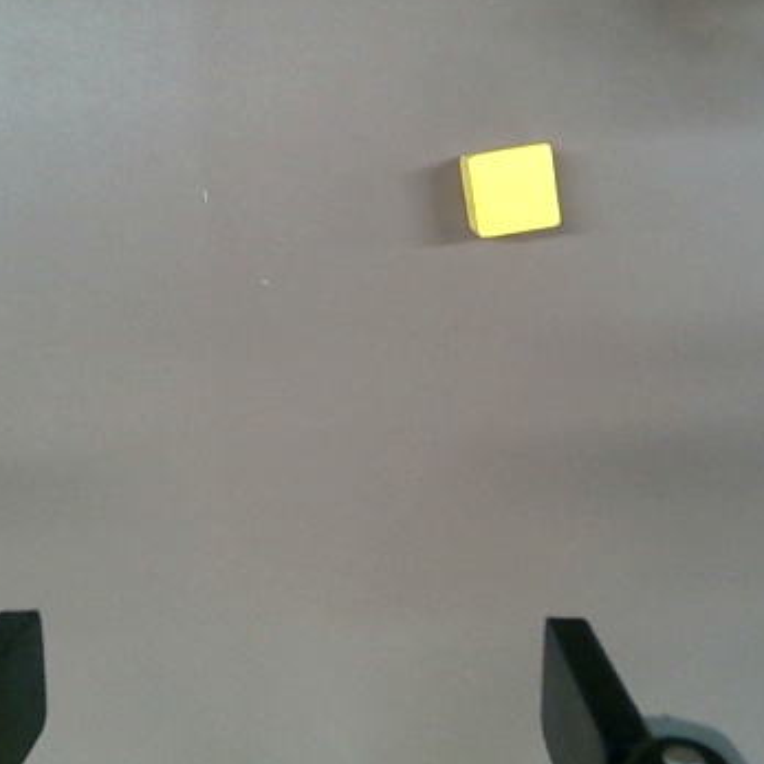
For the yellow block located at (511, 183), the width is 5.5 cm.
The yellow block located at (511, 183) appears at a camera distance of 50.4 cm.
